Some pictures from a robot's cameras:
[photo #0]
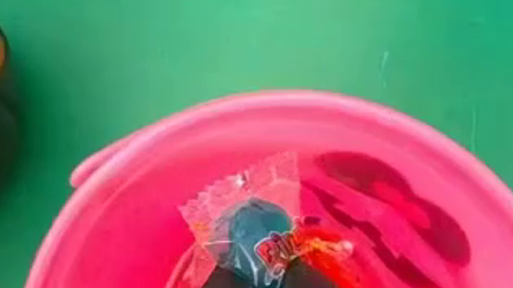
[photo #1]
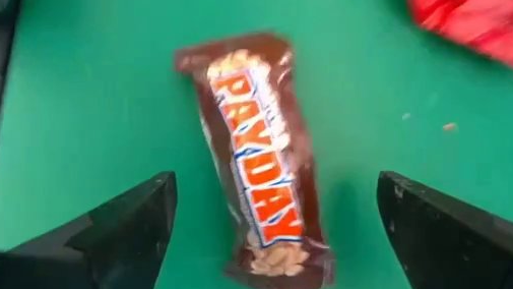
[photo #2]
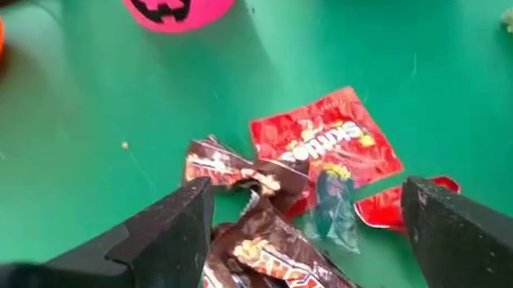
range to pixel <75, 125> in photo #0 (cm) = 26.7
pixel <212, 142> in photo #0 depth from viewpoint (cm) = 15.3
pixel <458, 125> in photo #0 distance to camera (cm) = 26.9
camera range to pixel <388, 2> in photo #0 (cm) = 28.6
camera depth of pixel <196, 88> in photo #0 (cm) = 27.3
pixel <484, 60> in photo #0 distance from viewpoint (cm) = 27.8
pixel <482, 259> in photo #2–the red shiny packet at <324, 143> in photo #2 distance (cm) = 17.9
